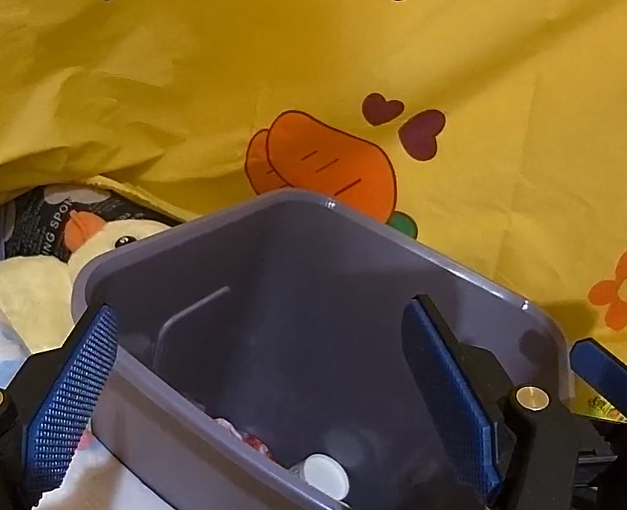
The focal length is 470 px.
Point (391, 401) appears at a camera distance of 15 in.
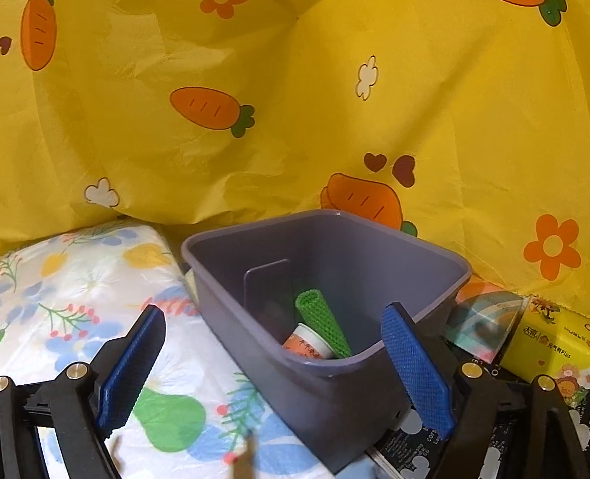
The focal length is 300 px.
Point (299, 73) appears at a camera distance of 20 in.
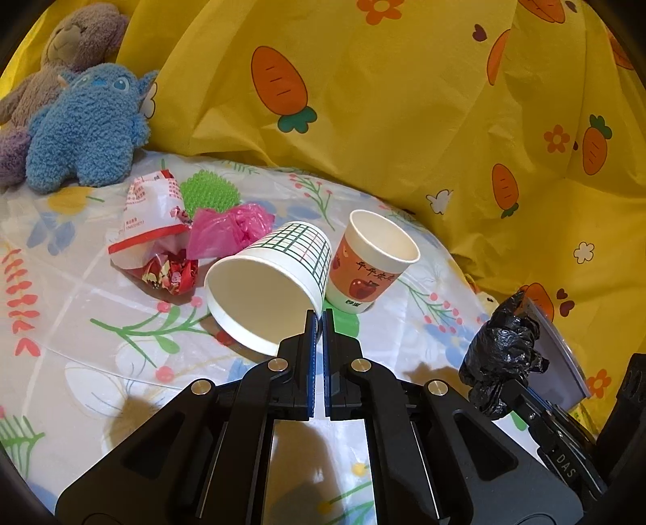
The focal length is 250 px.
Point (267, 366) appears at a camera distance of 3 in.
